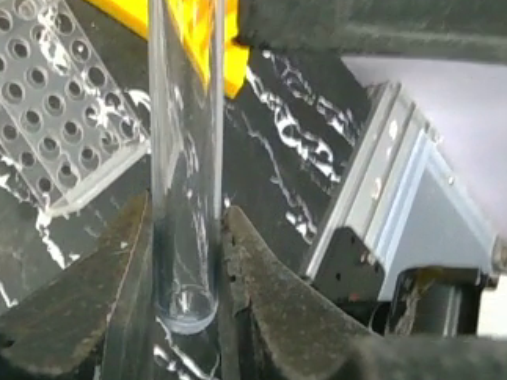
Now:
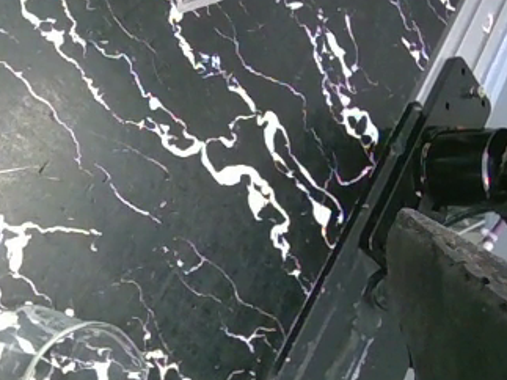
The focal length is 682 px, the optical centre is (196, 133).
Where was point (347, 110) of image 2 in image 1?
hidden
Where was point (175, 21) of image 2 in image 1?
[42, 226]
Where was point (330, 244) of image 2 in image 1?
out of view
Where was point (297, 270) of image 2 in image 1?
out of view
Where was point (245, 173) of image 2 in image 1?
hidden
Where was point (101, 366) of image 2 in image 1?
out of view
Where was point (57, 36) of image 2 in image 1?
out of view
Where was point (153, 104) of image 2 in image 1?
hidden
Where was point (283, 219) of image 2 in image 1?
out of view
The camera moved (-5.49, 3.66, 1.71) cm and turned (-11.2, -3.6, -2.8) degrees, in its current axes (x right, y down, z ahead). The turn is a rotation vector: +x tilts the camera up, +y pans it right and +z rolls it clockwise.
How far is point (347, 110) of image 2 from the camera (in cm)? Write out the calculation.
Match in image 1: hidden, so can't triangulate
Estimated depth: about 49.3 cm
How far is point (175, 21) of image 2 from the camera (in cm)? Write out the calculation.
Match in image 1: (42, 226)
Lens distortion: small
With the camera's turn undone = (42, 226) rotated by (11.2, 3.6, 2.8) degrees = (86, 85)
Disparity in x = 86 - 175 = -89 px
Pixels from centre = 86 - 196 = -110 px
Depth = (focal length * move right - pixels from centre * move ahead) / disparity = (682 * (-5.49) - (-110) * 1.71) / (-89) = (-3744.18 - (-188.1)) / (-89) = -3556.08 / (-89) = 40.0 cm
